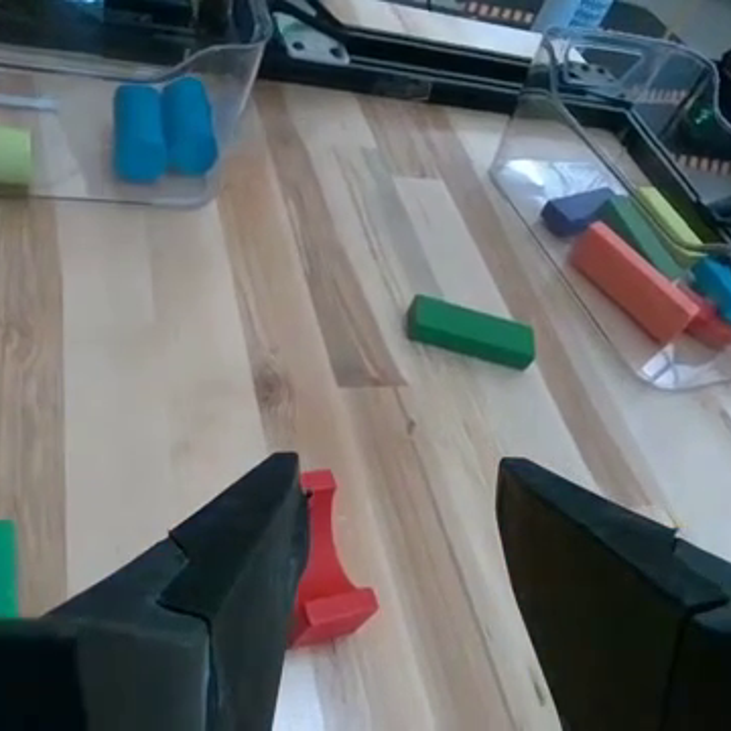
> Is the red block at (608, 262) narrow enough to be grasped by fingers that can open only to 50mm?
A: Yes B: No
A
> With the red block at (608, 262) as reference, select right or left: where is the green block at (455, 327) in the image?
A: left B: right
A
